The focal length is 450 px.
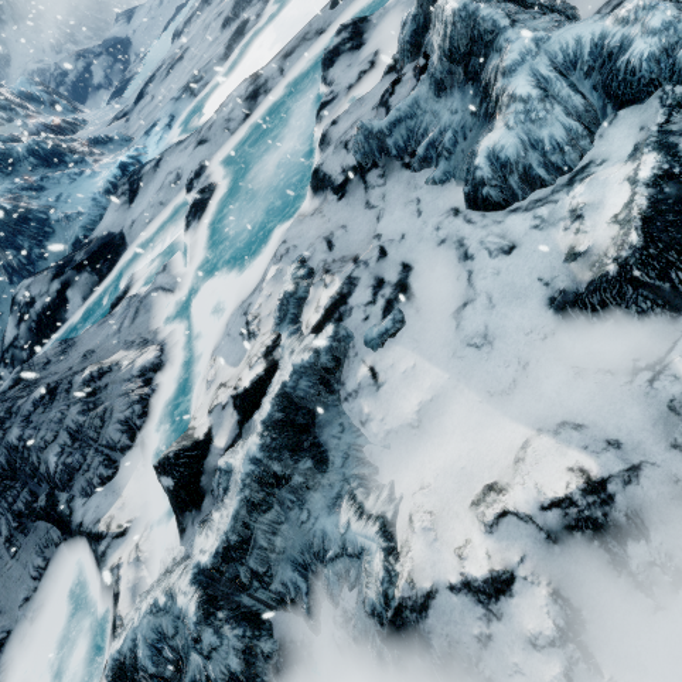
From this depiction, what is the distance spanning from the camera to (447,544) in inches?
130

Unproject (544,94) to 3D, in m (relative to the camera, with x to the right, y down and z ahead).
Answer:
(1.93, -2.34, 3.99)

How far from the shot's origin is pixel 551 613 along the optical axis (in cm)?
277

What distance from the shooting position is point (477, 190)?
447 cm

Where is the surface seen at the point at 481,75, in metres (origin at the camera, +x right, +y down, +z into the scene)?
(1.56, -2.92, 4.67)

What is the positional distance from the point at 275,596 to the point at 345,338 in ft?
8.04

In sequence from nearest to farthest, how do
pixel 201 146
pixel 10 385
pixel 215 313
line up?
pixel 215 313 → pixel 10 385 → pixel 201 146

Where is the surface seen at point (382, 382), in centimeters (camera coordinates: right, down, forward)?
(43, 40, 446)

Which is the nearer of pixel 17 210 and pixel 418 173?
pixel 418 173

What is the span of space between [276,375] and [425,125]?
3.59 meters

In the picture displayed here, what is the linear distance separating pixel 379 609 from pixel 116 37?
74.3m

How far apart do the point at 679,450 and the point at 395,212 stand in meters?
3.91

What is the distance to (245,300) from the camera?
281 inches

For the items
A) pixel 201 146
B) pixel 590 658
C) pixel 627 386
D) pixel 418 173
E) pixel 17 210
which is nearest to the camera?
pixel 590 658

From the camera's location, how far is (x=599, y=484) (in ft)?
9.18

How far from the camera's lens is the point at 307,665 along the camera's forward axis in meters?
3.85

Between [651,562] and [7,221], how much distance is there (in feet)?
70.5

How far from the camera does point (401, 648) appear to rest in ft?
10.9

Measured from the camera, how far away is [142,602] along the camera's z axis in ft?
17.0

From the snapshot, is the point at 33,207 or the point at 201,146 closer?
the point at 201,146

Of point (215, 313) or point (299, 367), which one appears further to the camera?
point (215, 313)

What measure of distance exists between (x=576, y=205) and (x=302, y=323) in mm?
3256

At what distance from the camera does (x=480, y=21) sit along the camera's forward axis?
445 centimetres
